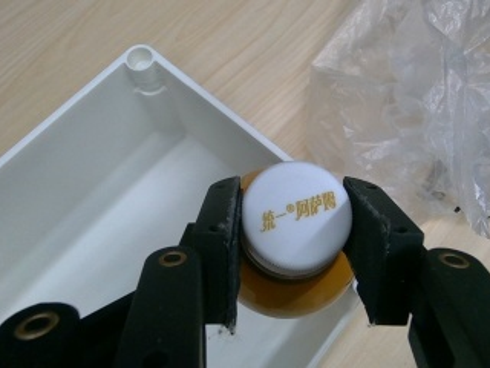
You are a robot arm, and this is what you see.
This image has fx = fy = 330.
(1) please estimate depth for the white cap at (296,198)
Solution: 9.0 centimetres.
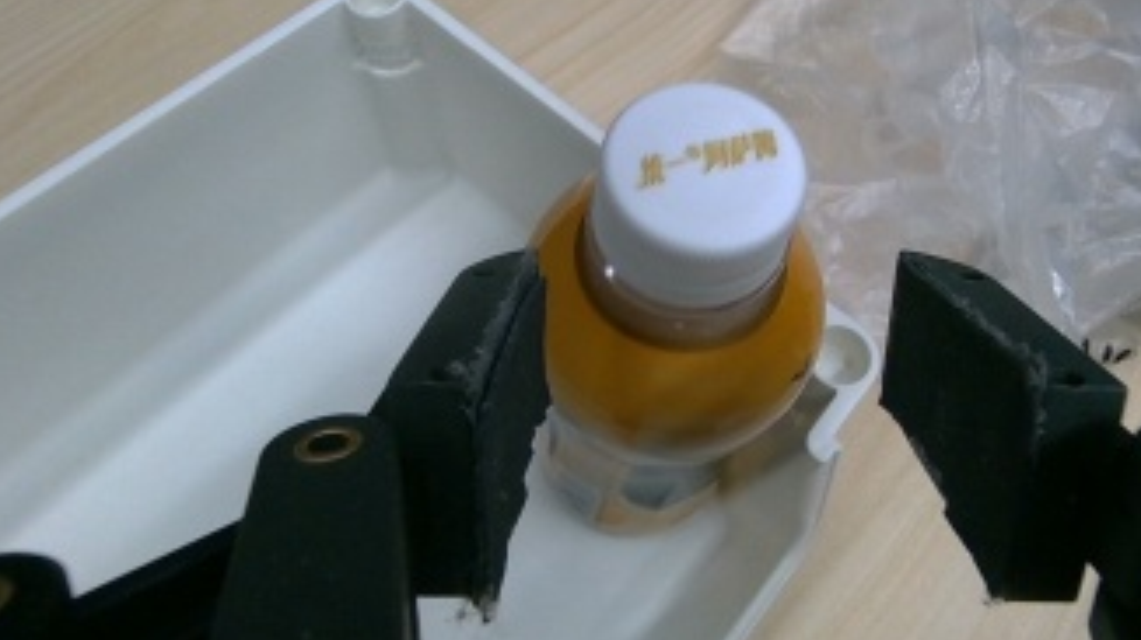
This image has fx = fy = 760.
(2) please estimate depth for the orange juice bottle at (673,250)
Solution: 10.1 centimetres.
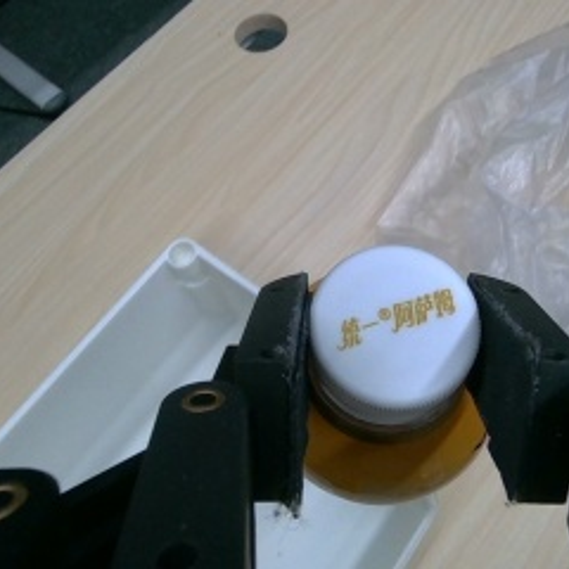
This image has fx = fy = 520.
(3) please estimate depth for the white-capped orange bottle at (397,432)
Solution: 9.5 centimetres.
